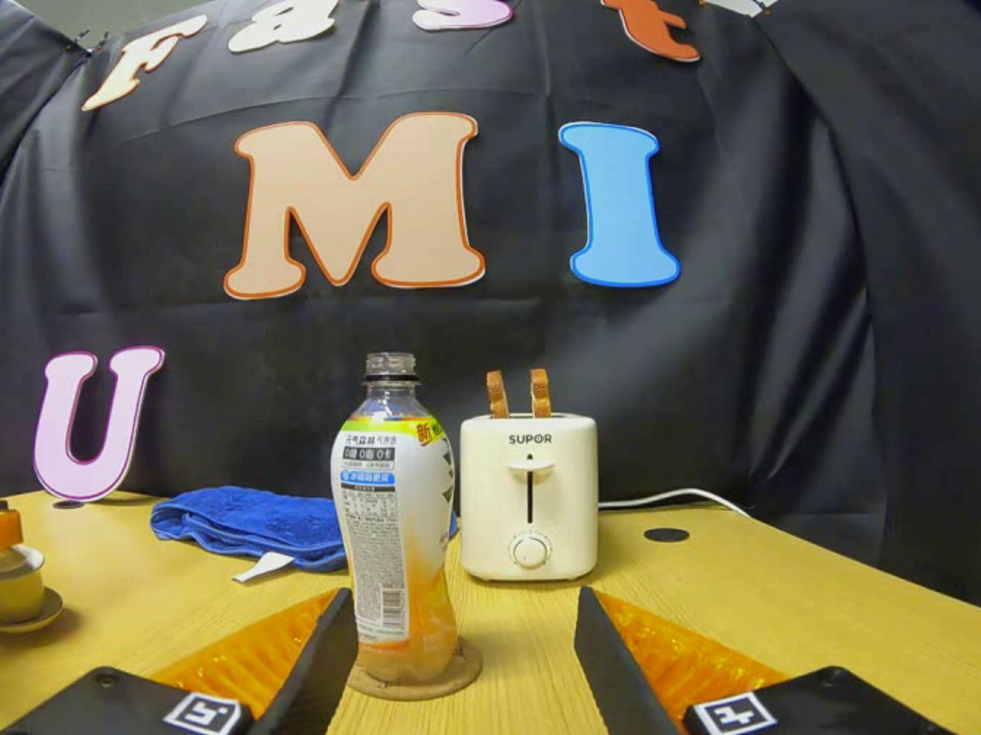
Q: Find the true width of the bottle at (394, 463). Use cm.
A: 5.4 centimetres
Q: depth of the round brown coaster at (465, 664)
Use cm.
A: 24.7 centimetres
Q: Compute the depth of the toaster at (529, 455) in camera coordinates. Use cm.
A: 38.1 centimetres
Q: Please estimate how far the round brown coaster at (465, 664) lies from the bottle at (394, 463). Use cm.
A: 16.3 centimetres
Q: What's the distance from my viewpoint to the bottle at (394, 463) (cm)?
A: 20.7 centimetres
